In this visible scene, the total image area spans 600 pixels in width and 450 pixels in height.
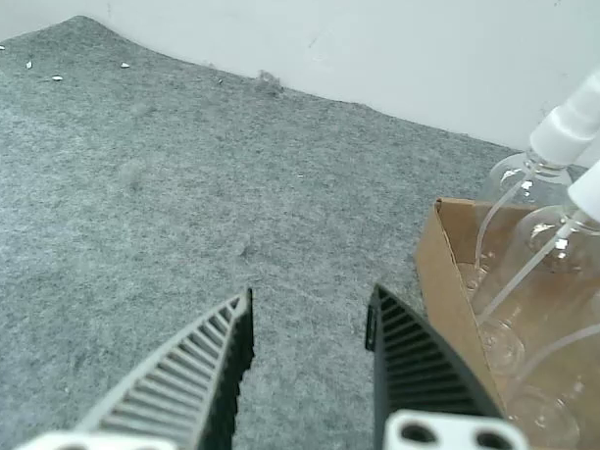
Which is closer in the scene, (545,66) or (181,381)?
(181,381)

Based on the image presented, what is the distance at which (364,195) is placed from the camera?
356 millimetres

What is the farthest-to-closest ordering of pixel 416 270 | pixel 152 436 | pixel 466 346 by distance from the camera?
pixel 416 270 > pixel 466 346 > pixel 152 436

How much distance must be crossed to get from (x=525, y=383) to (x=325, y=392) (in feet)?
0.366

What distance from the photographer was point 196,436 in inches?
2.97

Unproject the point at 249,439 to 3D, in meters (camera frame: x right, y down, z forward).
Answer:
(-0.023, 0.100, 0.206)

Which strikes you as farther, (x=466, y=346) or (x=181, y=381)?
(x=466, y=346)

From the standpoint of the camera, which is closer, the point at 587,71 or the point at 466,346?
the point at 466,346

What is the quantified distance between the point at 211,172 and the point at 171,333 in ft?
0.504

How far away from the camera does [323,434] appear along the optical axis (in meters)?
0.211

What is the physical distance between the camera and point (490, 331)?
0.265 m

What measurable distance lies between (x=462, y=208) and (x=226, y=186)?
0.174 meters

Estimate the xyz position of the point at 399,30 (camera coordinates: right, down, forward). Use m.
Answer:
(0.093, -0.181, 0.416)

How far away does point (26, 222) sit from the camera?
0.294m

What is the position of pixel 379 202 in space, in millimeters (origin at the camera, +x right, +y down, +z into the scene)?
(64, -18, 352)

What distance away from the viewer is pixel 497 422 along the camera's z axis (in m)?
0.075

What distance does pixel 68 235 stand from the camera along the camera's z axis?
0.948ft

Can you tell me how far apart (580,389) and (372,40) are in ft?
1.110

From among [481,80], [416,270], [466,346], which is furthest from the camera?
[481,80]

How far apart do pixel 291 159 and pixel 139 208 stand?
134 millimetres

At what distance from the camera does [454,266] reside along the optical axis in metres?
0.236

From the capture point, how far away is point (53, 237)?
0.939ft

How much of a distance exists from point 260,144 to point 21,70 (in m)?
0.263
